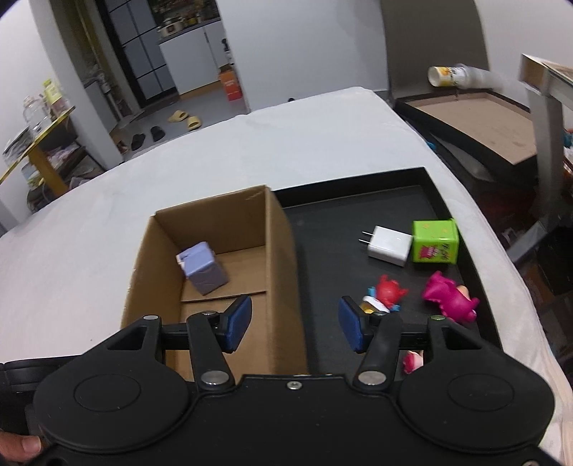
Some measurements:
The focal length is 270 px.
the white charger at (389, 246) → the green cube at (435, 242) length (millimetres) ... 56
the magenta toy at (448, 299) camera range (millimetres) ... 236
range to the tray at (333, 215) (millimetres) ... 363
viewer distance to the purple cube at (206, 269) (millimetres) ... 290
point-to-point distance the tray at (333, 215)–the paper cup at (451, 75) (millimetres) ... 619
farther object (the spot at (165, 331) | the green cube at (435, 242)) ... green cube at (435, 242)
distance between the small pink toy at (412, 360) and the spot at (263, 71) (millimetres) ... 1602
